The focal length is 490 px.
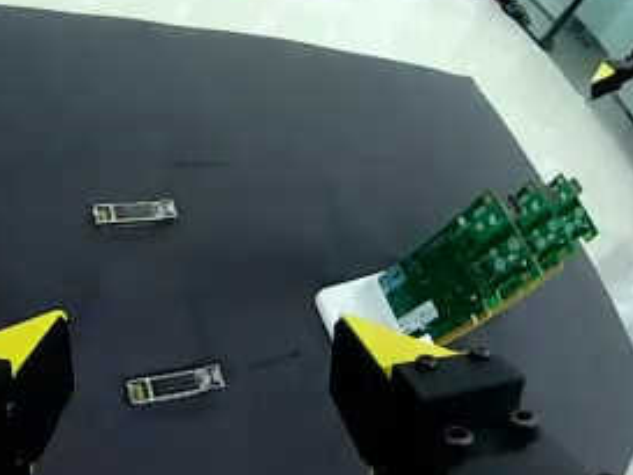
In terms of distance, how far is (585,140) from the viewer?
3.939m

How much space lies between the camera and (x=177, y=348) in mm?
286

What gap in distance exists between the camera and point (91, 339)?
256 millimetres

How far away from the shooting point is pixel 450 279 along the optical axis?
1.046 feet

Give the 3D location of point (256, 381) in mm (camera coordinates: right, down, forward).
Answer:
(-35, 94, 306)

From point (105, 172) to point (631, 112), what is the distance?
5.828 meters

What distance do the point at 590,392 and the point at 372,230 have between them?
14.85 inches

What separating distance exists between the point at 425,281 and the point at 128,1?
6.049 ft

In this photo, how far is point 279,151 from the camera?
438 millimetres

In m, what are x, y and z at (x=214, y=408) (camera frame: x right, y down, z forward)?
(-0.057, 0.106, 0.280)

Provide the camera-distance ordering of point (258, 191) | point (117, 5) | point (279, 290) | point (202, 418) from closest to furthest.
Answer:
point (202, 418), point (279, 290), point (258, 191), point (117, 5)

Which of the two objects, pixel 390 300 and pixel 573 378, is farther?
pixel 573 378

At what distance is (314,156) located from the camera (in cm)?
46.3

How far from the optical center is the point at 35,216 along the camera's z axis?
270 millimetres

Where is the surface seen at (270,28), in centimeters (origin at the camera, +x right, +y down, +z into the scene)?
(-19.6, -96.0, 210.6)

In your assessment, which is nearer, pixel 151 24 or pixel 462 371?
pixel 462 371

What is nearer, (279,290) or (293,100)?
(279,290)

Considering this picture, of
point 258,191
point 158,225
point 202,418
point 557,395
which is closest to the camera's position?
point 202,418

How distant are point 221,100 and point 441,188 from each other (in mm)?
279

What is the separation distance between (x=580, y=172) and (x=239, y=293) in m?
3.692

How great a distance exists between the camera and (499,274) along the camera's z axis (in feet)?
0.960

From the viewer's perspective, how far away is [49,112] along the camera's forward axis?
31.3 cm

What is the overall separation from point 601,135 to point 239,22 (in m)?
4.072
